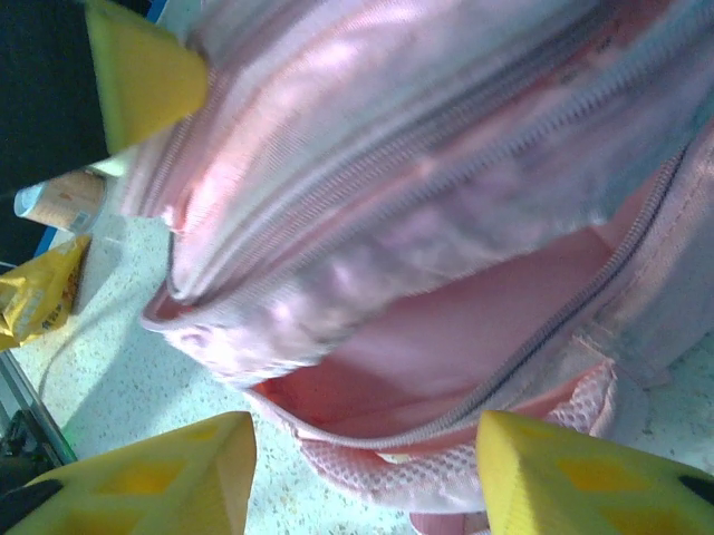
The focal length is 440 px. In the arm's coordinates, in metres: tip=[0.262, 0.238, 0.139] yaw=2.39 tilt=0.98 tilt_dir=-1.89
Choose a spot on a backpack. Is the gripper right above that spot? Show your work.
Backpack: pixel (437, 214)
Where the gripper would land: (520, 441)
Gap right in the picture ≈ 0.019 m, ignoring height (the point only appears left of the landing spot because of the viewpoint)
Gap up in the picture ≈ 0.050 m
Picture right, in the arm's axes = (cos(yaw), sin(yaw)) = (cos(2.39), sin(2.39)) = (-0.731, 0.683)
Picture up, in the arm's axes = (-sin(yaw), cos(yaw)) = (-0.683, -0.731)
Move = gap right · picture right + gap up · picture up = 0.019 · (-0.731, 0.683) + 0.050 · (-0.683, -0.731) = (-0.048, -0.024) m
Target = tip + move = (0.262, 0.238) + (-0.048, -0.024) = (0.214, 0.214) m
Length of the move = √((-0.048)² + (-0.024)²) = 0.054 m
Lined up (within 0.02 m)? 0.054 ≥ 0.02, so no
